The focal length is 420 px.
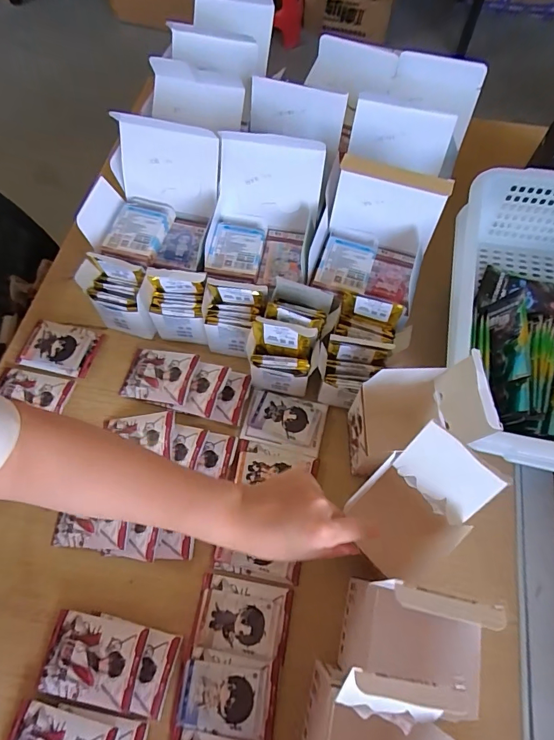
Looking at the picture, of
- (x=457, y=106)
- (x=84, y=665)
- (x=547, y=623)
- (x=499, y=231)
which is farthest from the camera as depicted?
(x=457, y=106)

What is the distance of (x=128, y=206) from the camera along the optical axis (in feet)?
1.938

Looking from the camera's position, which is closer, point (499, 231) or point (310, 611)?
point (310, 611)

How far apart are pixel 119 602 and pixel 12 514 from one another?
0.572 feet

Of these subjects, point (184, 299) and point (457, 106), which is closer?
point (184, 299)

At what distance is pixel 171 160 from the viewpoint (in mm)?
576

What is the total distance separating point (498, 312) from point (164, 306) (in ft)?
1.386

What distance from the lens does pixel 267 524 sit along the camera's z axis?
14.08 inches

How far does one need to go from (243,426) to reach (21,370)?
0.324 metres

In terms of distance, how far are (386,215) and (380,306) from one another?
0.469 feet

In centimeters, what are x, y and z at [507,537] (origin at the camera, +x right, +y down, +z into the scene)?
(27.3, 19.8, 50.0)

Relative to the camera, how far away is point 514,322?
0.499m

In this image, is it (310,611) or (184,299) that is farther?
(184,299)

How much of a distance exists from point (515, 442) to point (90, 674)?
0.489 meters

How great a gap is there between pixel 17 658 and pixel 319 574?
13.25 inches

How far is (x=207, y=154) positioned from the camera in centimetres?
56.3

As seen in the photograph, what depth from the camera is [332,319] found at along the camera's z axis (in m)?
0.533

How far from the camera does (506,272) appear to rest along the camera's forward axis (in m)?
0.585

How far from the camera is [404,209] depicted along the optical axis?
53.1 cm

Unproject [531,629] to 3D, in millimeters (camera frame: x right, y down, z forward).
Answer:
(284, 289, 472)

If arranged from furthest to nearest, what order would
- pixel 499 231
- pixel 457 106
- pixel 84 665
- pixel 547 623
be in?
pixel 457 106
pixel 499 231
pixel 547 623
pixel 84 665

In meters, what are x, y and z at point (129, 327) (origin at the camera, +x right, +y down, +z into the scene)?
(-0.208, -0.060, 0.599)

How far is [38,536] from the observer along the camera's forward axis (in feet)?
1.655
